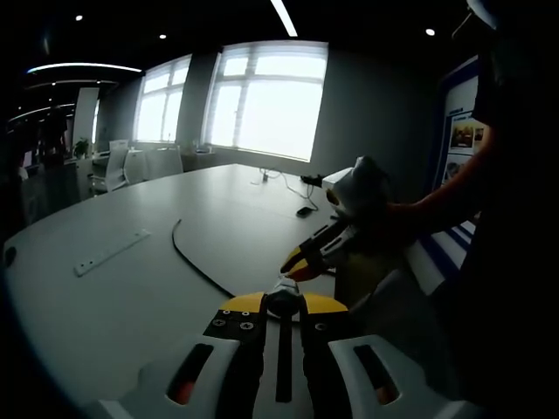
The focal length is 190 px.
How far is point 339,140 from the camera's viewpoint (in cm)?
204.4

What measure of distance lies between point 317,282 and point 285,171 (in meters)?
2.092

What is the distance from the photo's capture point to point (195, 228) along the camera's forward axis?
1.938 feet

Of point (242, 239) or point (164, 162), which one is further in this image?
point (164, 162)

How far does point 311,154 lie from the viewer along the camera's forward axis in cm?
222.2

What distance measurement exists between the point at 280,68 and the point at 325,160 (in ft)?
5.013

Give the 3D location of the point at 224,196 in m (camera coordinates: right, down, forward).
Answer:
(-0.311, -0.076, 0.940)

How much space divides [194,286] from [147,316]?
0.135 metres

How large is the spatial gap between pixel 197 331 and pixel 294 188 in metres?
1.235

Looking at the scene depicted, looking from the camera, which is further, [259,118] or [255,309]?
[259,118]

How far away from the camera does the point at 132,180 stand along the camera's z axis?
7.997 ft

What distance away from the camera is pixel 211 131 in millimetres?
2705

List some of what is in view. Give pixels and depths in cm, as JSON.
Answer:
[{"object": "gland", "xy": [283, 298], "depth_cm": 10.7}]

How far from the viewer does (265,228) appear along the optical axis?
0.695 metres

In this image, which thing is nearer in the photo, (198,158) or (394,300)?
(394,300)

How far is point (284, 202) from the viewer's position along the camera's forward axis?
1029 mm

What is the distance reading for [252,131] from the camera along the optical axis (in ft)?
8.174

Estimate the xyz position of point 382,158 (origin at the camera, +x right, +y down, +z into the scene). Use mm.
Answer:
(1185, -630, 1918)
